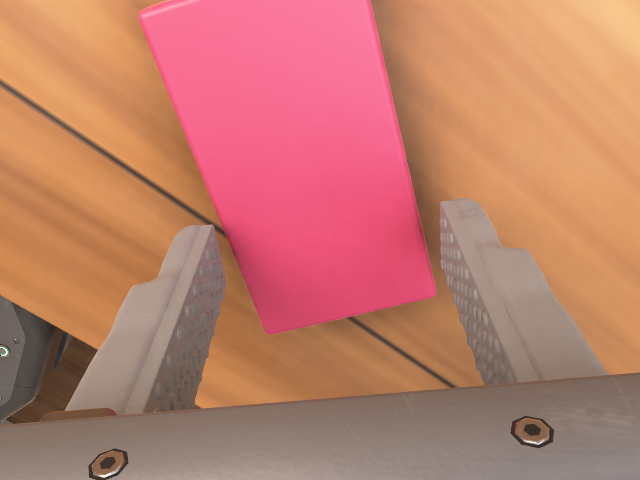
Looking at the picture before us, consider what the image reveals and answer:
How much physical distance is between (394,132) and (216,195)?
0.051m

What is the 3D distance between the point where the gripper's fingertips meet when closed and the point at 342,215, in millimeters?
9

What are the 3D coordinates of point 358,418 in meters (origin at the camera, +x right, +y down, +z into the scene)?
(0.005, 0.022, 0.073)

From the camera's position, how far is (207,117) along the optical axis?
0.497 ft

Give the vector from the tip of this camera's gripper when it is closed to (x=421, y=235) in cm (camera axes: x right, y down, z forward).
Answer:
(2.6, -0.2, 0.4)

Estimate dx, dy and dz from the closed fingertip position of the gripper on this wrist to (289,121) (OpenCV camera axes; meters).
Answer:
(-0.010, -0.032, -0.012)

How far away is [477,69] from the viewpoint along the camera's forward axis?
167 millimetres

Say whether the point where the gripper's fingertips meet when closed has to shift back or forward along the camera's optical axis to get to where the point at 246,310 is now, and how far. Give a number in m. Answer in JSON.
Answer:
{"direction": "forward", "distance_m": 0.042}

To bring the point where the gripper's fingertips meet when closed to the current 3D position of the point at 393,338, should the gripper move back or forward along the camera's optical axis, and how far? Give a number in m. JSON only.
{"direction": "forward", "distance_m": 0.048}

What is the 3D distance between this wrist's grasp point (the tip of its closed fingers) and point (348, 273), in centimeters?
1.4

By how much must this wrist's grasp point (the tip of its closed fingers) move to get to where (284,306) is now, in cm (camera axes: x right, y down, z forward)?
(-1.3, 1.9, 1.5)

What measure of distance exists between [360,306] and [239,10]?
90 mm

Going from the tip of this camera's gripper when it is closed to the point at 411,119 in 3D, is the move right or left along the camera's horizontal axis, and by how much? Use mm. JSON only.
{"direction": "right", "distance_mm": 25}

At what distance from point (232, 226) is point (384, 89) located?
5.6 centimetres

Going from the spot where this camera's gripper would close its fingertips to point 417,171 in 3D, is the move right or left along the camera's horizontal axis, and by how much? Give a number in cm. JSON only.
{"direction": "right", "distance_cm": 2.8}

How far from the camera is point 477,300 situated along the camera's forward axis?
120 millimetres

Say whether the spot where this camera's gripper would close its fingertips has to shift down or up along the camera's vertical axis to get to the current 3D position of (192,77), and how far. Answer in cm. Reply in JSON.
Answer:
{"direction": "up", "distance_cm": 4.2}

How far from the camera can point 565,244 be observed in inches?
7.63

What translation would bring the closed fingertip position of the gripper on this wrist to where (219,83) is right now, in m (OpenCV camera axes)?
(-0.028, -0.040, -0.016)

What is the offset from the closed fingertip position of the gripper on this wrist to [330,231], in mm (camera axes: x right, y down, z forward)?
(0, -3, 3)
